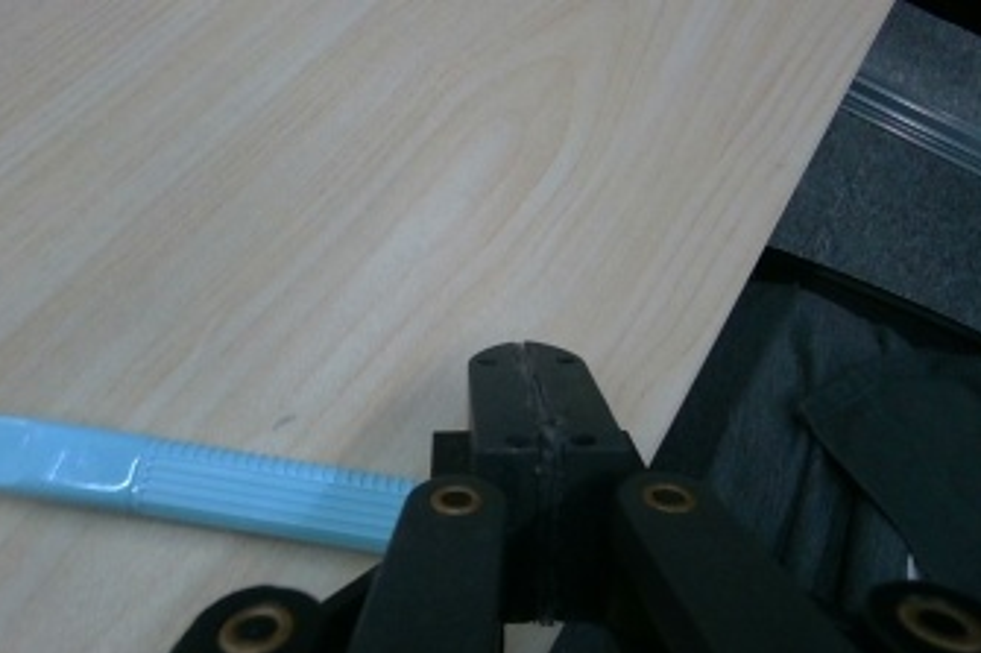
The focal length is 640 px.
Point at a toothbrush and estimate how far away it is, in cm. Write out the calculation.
Location: (153, 475)
Opposite edges: (123, 509), (135, 433)
Size in the image = √((135 - 123)² + (509 - 433)²) = 77 px
Physical size ≈ 1.2 cm
Distance = focal length × physical size / size in the image = 640 × 1.2 / 77 = 10.0 cm
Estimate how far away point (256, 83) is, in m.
0.14
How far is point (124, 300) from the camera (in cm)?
11.8
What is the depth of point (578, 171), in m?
0.14
